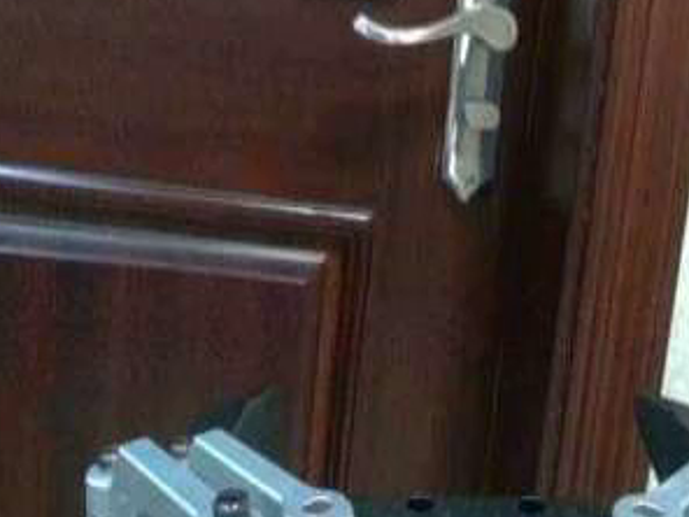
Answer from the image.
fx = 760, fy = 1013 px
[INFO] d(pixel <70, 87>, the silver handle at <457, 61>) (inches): 10.7
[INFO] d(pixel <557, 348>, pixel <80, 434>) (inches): 13.8
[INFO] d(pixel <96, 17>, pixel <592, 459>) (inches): 16.3
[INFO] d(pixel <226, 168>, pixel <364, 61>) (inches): 4.5
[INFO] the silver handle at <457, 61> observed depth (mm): 557
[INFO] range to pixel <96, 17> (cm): 53.3
